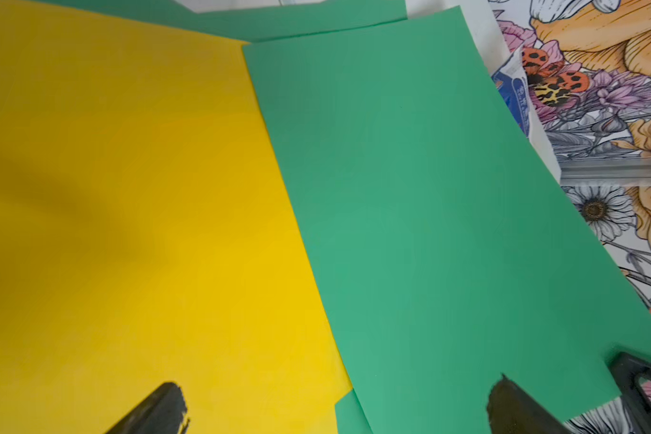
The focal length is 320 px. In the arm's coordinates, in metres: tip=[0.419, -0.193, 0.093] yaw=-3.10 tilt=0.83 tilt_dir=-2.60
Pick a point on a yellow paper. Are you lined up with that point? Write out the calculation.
Yellow paper: pixel (101, 262)
Spot straight below the gripper: (218, 317)
Gap right in the image ≈ -0.044 m
Gap up in the image ≈ 0.033 m
Image right, in the arm's axes = (cos(yaw), sin(yaw)) = (cos(-3.10), sin(-3.10)) = (-0.999, -0.042)
Image up, in the arm's axes = (-sin(yaw), cos(yaw)) = (0.042, -0.999)
Move = gap right × image right + gap up × image up = -0.044 × (-0.999, -0.042) + 0.033 × (0.042, -0.999) = (0.045, -0.031) m
Goal = tip + move = (0.419, -0.193) + (0.045, -0.031) = (0.464, -0.224) m
Distance to move = √(0.045² + (-0.031)²) = 0.055 m
Lined up (within 0.02 m)? 0.055 ≥ 0.02, so no
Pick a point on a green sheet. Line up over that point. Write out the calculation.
Green sheet: pixel (469, 282)
Spot straight below the gripper: (218, 317)
Gap right in the image ≈ 0.156 m
Gap up in the image ≈ -0.004 m
Image right, in the arm's axes = (cos(yaw), sin(yaw)) = (cos(-3.10), sin(-3.10)) = (-0.999, -0.042)
Image up, in the arm's axes = (-sin(yaw), cos(yaw)) = (0.042, -0.999)
Move = gap right × image right + gap up × image up = 0.156 × (-0.999, -0.042) + (-0.004) × (0.042, -0.999) = (-0.156, -0.003) m
Goal = tip + move = (0.419, -0.193) + (-0.156, -0.003) = (0.263, -0.196) m
Distance to move = √((-0.156)² + (-0.003)²) = 0.156 m
Lined up before the move (within 0.02 m)? 0.156 ≥ 0.02, so no
